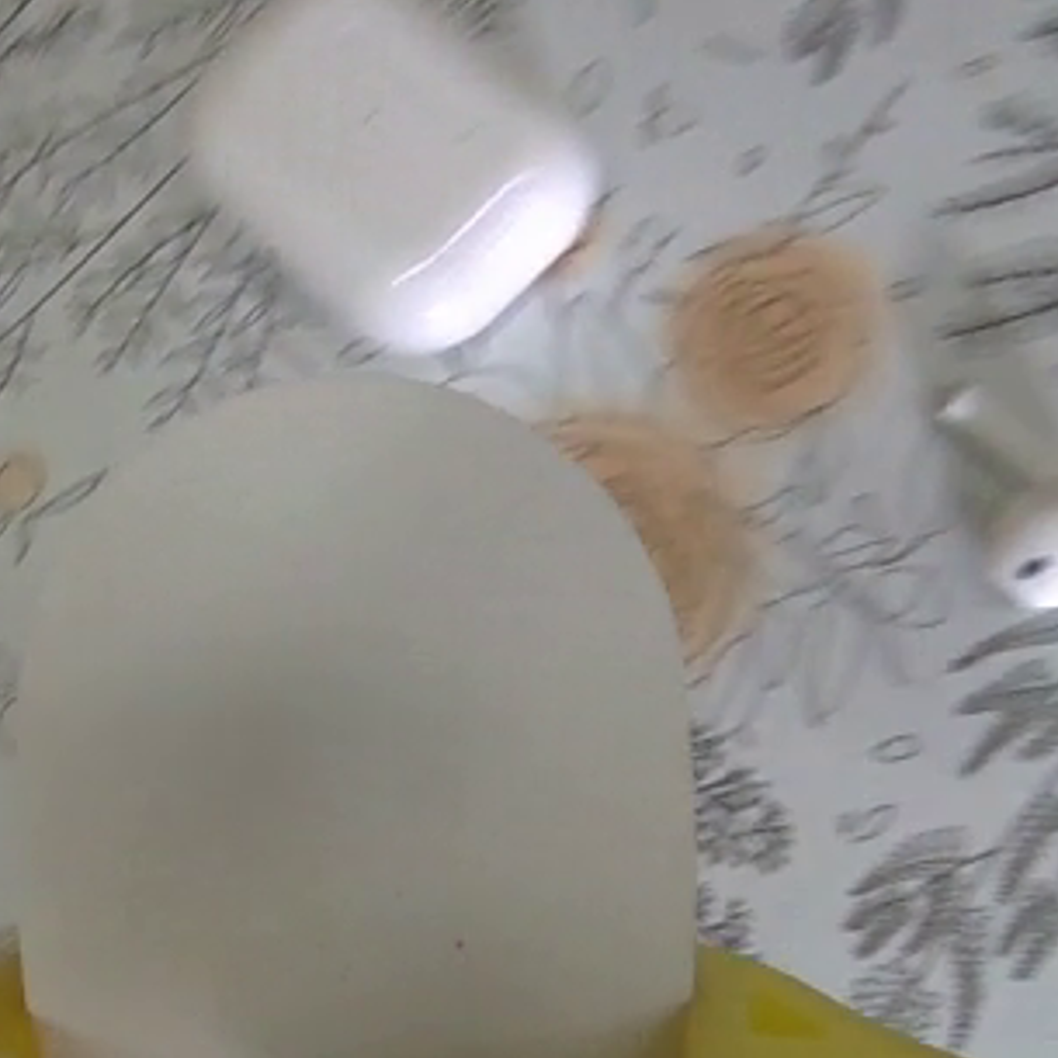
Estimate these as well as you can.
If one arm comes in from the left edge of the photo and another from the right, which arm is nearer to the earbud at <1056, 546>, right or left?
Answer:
Right
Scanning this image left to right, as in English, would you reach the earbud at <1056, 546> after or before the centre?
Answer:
After
